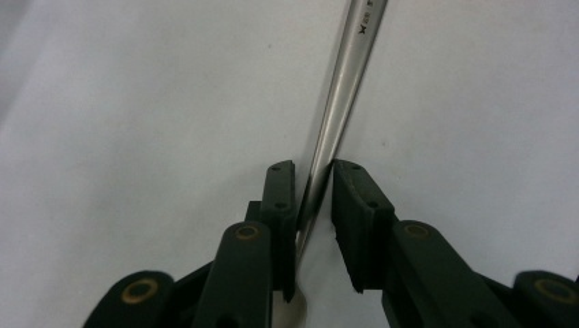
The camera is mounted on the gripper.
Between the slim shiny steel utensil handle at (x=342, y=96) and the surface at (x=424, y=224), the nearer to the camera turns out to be the surface at (x=424, y=224).
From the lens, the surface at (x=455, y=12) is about 112 mm away.
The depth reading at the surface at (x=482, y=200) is 111 mm.
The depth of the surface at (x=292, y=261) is 72 mm.
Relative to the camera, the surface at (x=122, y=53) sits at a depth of 111 mm.
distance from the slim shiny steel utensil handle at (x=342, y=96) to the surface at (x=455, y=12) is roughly 54 mm
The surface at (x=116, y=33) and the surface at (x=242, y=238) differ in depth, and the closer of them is the surface at (x=242, y=238).
